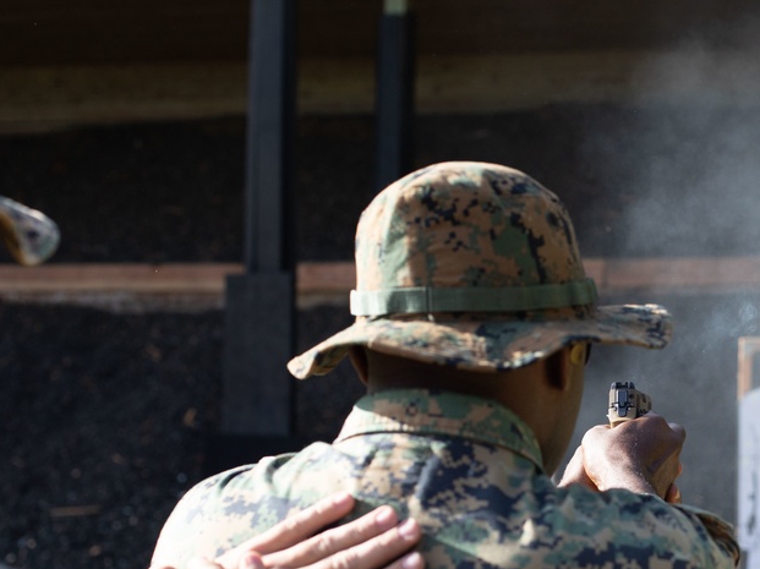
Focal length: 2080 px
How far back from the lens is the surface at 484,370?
Around 1663 millimeters.
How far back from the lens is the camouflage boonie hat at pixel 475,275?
Around 1738 millimeters.
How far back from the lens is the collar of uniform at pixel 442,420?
Around 1668 millimeters.
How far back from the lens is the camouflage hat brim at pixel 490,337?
Around 1705 millimeters.
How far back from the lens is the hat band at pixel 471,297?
Around 1730 millimeters.
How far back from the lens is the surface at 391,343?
Around 1676 millimeters.
